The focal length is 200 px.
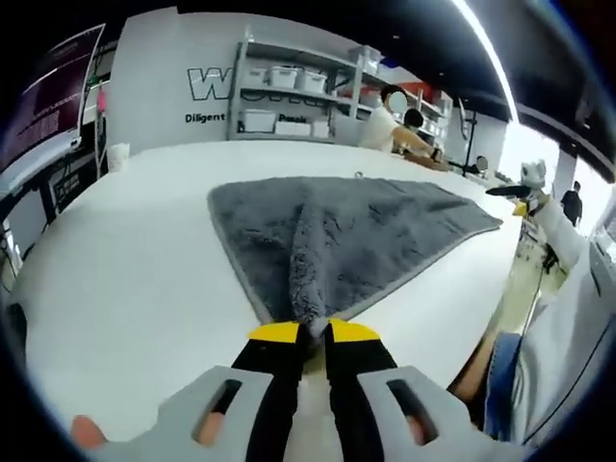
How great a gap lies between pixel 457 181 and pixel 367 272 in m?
1.248

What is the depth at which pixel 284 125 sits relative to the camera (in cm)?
225.2

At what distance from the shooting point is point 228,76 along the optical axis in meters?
1.898

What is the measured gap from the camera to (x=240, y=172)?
0.419 meters

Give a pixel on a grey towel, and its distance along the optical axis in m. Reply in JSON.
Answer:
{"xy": [365, 225], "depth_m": 0.249}

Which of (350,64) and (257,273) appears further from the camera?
(350,64)

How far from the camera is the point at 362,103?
2.743 meters

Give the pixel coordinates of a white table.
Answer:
[115, 250]

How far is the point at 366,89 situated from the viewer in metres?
2.802

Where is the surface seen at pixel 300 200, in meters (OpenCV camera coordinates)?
(-0.016, -0.043, 0.290)

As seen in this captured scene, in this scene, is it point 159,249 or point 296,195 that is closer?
point 159,249

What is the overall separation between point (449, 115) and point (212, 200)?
566.3 cm

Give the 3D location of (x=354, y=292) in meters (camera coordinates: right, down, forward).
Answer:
(0.034, 0.049, 0.154)

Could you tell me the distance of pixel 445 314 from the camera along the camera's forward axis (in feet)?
0.462

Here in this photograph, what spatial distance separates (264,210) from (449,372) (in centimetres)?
25.7

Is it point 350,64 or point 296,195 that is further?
point 350,64

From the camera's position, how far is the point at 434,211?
349 mm

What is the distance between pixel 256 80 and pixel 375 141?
4.975 ft

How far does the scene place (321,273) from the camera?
0.160m
